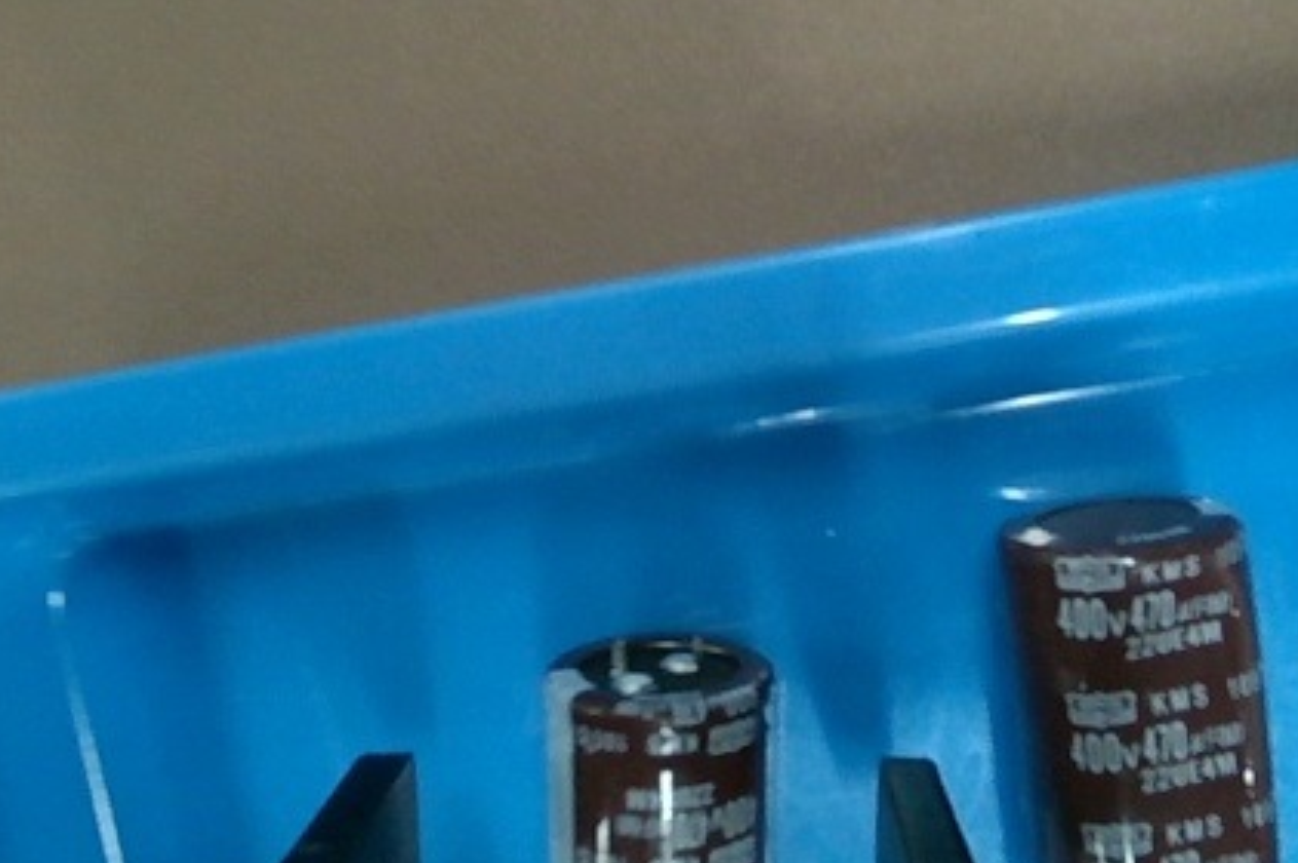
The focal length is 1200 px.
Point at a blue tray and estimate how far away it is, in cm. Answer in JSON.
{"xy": [87, 633], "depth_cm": 18.0}
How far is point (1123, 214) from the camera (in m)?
0.129
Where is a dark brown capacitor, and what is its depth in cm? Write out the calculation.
Location: (658, 713)
Edge pixels: (553, 841), (763, 841)
Size in the image = 763 − 553 = 210 px
Actual size ≈ 2.6 cm
Depth = focal length × actual size / size in the image = 1200 × 2.6 / 210 = 14.9 cm
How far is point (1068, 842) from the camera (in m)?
0.144
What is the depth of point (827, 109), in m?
0.163
